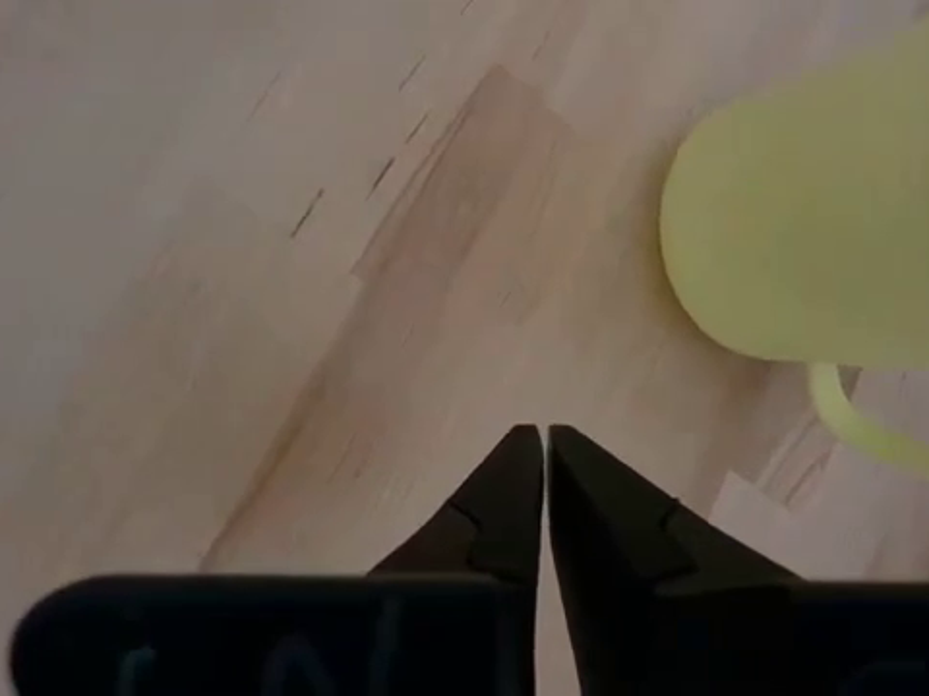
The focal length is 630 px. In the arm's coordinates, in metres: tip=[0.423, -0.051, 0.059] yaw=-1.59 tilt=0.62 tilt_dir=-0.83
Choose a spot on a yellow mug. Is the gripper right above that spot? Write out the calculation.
Yellow mug: pixel (860, 215)
Going straight down, the gripper lands at: (425, 440)
Gap right in the image ≈ 0.071 m
Gap up in the image ≈ 0.049 m
Image right, in the arm's axes = (cos(yaw), sin(yaw)) = (cos(-1.59), sin(-1.59)) = (-0.019, -1.000)
Image up, in the arm's axes = (-sin(yaw), cos(yaw)) = (1.000, -0.019)
Move = gap right × image right + gap up × image up = 0.071 × (-0.019, -1.000) + 0.049 × (1.000, -0.019) = (0.048, -0.072) m
Goal = tip + move = (0.423, -0.051) + (0.048, -0.072) = (0.471, -0.123) m
Distance to move = √(0.048² + (-0.072)²) = 0.087 m
Lined up (within 0.02 m)? 0.087 ≥ 0.02, so no
